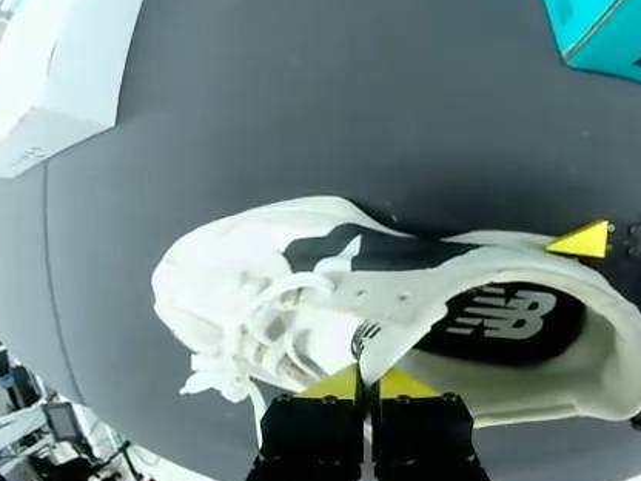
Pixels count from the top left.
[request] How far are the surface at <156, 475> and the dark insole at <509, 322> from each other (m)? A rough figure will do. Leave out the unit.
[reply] 2.31
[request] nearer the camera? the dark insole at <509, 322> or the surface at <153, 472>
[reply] dark insole at <509, 322>
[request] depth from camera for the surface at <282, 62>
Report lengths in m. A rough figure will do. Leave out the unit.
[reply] 0.22
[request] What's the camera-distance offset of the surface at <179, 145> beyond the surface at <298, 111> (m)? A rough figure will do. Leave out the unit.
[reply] 0.03
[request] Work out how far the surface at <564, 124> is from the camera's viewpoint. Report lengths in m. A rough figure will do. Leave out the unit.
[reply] 0.16
